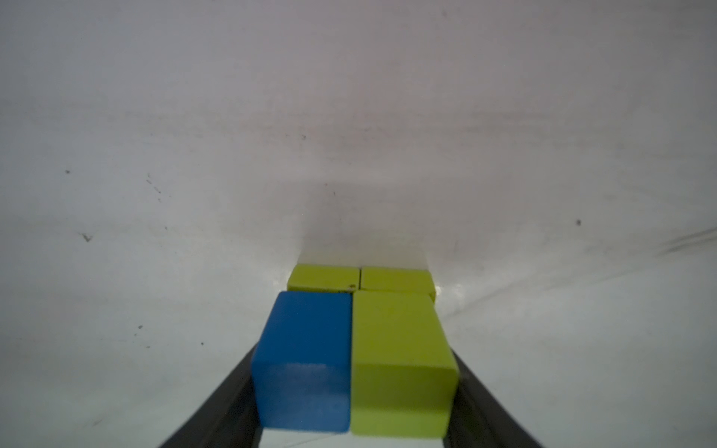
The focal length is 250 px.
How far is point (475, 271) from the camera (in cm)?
10.8
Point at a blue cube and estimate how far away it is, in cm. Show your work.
Position in the image: (302, 355)
Opposite edges: (252, 360), (350, 362)
Size in pixels = sqrt((350 - 252)^2 + (362 - 360)^2) = 98 px
Real size ≈ 2.9 cm
Depth = focal length * real size / size in pixels = 250 * 2.9 / 98 = 7.4 cm
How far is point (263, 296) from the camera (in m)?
0.123
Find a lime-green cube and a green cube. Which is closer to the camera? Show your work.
Lime-green cube: pixel (404, 367), depth ≈ 7.0 cm
Green cube: pixel (379, 279), depth ≈ 10.5 cm
Compare the depths: 7.0 < 10.5
Closer: lime-green cube
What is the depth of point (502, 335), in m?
0.119
